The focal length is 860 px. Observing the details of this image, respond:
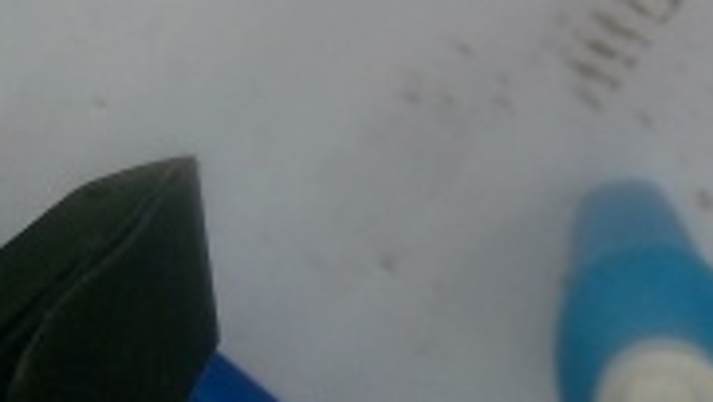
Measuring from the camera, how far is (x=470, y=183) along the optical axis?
14.97 inches

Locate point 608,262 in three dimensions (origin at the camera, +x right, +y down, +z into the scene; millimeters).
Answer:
(67, 16, 222)

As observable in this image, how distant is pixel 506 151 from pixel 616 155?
4.9 cm

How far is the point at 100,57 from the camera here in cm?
42.2

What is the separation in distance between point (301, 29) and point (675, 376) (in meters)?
0.25

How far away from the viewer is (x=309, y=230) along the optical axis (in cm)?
40.3

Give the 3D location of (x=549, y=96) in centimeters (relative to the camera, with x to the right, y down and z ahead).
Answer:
(8.5, -4.6, 36.6)

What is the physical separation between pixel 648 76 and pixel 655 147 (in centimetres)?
3.1

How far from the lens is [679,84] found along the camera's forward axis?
13.77 inches

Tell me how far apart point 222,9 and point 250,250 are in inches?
4.39

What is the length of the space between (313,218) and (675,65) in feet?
0.58

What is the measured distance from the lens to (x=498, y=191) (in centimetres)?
37.7

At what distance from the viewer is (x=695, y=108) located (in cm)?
34.9

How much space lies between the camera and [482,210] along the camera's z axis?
0.38 m

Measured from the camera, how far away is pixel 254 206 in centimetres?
40.9

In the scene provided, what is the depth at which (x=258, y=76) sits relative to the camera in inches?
15.81

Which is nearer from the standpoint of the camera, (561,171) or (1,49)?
(561,171)

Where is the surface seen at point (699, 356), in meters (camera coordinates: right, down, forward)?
(0.079, 0.036, 0.191)

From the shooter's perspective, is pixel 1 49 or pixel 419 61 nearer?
pixel 419 61

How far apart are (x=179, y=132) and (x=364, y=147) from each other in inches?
3.49
